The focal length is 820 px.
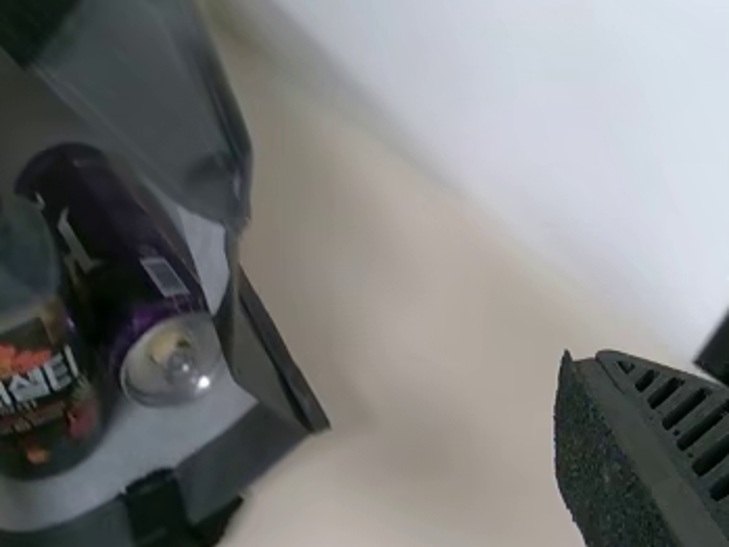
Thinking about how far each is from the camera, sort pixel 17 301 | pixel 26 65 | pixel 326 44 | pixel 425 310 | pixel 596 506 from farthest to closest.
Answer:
pixel 326 44
pixel 425 310
pixel 17 301
pixel 26 65
pixel 596 506

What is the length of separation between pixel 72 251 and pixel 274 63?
0.780ft

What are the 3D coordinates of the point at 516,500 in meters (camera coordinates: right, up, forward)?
(0.071, -0.107, 0.382)

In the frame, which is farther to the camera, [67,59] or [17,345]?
[17,345]

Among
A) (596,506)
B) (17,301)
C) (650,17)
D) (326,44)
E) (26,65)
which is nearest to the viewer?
(596,506)

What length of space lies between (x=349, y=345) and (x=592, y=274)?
0.14 metres

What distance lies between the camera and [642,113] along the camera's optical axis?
0.38 metres

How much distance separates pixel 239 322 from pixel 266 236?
0.543 feet

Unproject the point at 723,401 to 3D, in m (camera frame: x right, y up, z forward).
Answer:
(0.042, -0.015, 0.097)

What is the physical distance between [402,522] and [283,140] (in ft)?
0.85

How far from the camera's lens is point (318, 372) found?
417mm

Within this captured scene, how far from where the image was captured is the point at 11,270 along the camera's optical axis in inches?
11.40

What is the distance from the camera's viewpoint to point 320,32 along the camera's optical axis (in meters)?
0.52

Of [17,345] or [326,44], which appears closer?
[17,345]

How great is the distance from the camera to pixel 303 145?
52.2 cm

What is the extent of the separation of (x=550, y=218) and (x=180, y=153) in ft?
0.85

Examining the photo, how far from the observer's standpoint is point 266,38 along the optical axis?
0.56 meters

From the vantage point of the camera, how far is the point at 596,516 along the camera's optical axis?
3.98 inches

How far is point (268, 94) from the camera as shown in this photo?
549mm

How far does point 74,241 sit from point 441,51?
8.59 inches

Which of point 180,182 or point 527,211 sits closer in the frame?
point 180,182

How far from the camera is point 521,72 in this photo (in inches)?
16.64

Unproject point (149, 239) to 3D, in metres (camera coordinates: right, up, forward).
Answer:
(-0.103, 0.016, 0.392)
